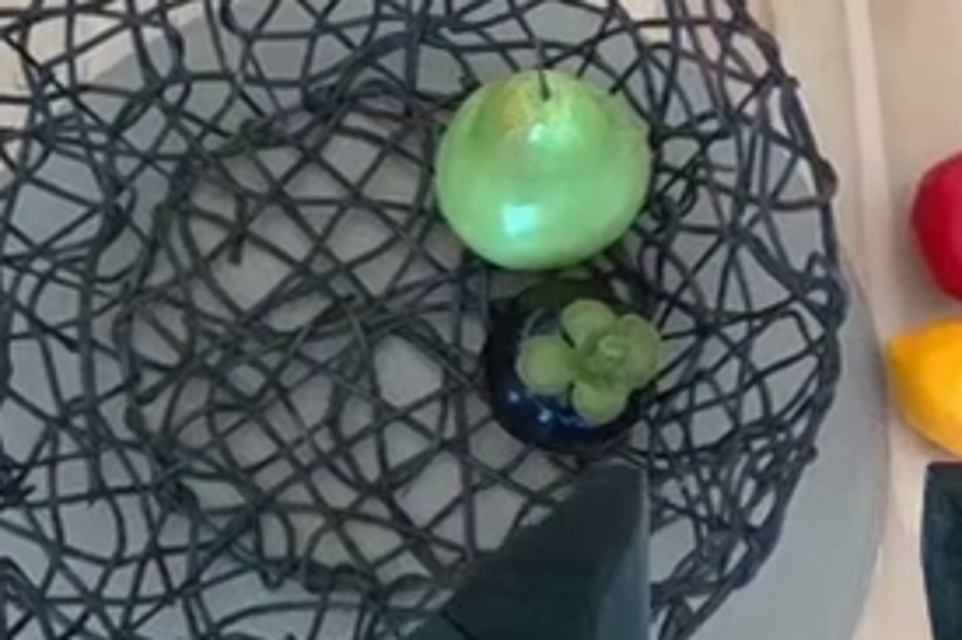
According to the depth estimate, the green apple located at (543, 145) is 380 mm from the camera.
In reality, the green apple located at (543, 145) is 75 mm wide.
